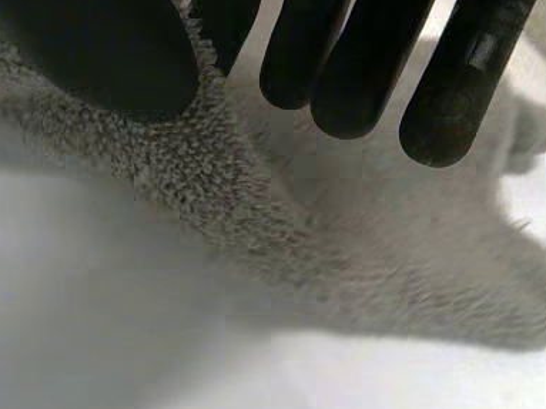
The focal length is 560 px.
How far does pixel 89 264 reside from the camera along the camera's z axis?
14.1 centimetres

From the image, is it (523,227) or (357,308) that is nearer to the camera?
(357,308)

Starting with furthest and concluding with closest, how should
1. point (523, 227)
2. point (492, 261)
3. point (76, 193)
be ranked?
point (523, 227) > point (492, 261) > point (76, 193)

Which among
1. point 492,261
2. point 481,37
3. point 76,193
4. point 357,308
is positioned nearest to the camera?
point 481,37

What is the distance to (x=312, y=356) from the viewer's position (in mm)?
163

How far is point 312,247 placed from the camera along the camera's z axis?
17.8 cm

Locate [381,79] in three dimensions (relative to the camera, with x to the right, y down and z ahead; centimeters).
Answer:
(2.4, -2.8, 12.3)

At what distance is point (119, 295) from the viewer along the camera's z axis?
14.0cm

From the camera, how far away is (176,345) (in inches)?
5.57

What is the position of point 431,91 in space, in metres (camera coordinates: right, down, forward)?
(0.033, -0.023, 0.115)

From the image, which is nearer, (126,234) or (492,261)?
(126,234)

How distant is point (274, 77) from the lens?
0.473 ft

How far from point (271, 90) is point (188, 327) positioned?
0.065 m

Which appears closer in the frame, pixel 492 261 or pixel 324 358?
pixel 324 358

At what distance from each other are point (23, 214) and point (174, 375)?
0.176 feet

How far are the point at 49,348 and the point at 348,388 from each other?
8.3cm

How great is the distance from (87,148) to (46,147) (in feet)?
0.035

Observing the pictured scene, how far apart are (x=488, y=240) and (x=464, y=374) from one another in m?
0.071

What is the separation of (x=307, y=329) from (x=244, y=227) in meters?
0.035

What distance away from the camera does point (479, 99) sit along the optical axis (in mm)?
113

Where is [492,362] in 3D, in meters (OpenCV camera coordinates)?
(0.079, 0.057, 0.209)

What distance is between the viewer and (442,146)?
0.376 feet

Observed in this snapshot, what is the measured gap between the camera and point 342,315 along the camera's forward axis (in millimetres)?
180
